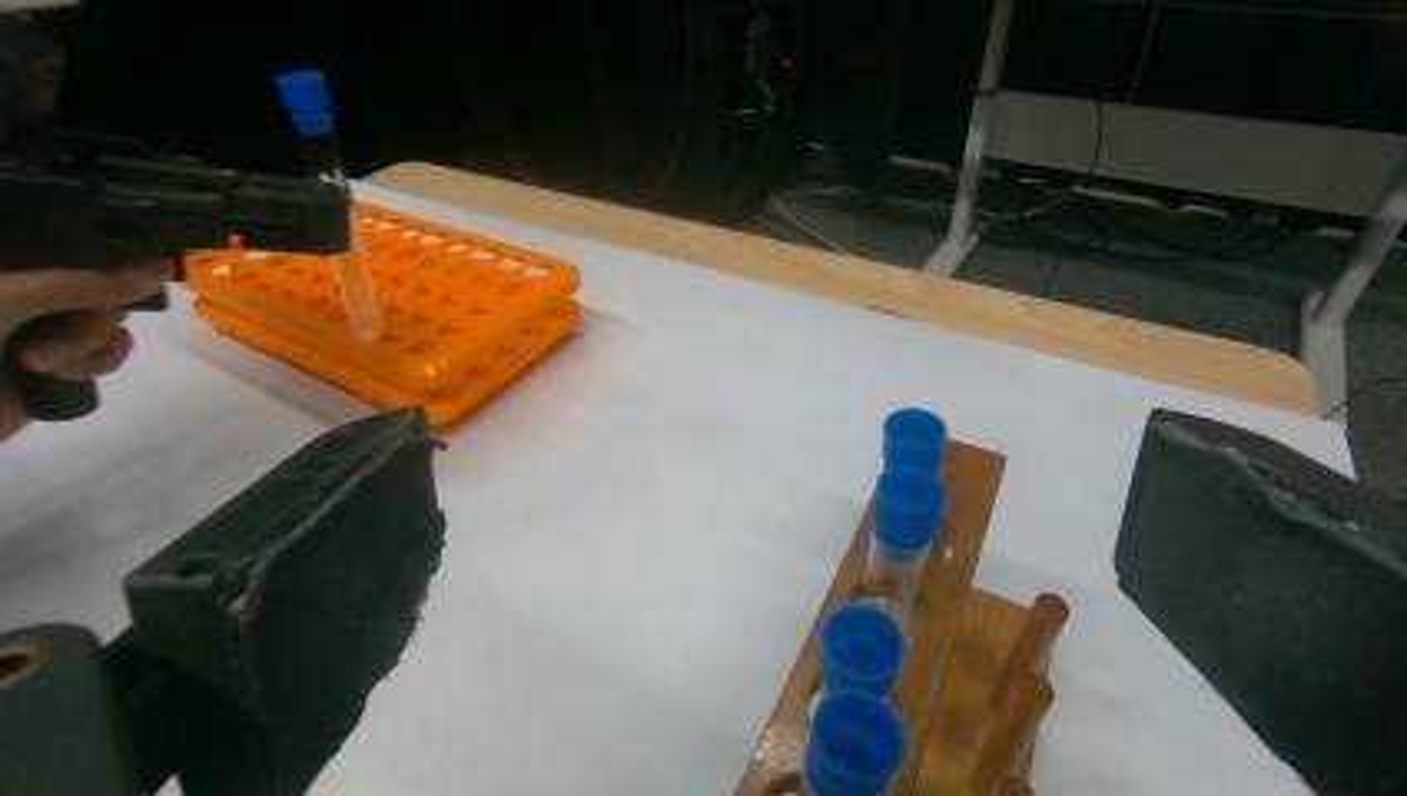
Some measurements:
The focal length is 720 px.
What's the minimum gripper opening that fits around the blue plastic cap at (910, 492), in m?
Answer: 0.014
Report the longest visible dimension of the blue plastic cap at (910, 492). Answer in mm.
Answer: 21
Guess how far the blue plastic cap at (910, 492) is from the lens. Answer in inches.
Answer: 6.8
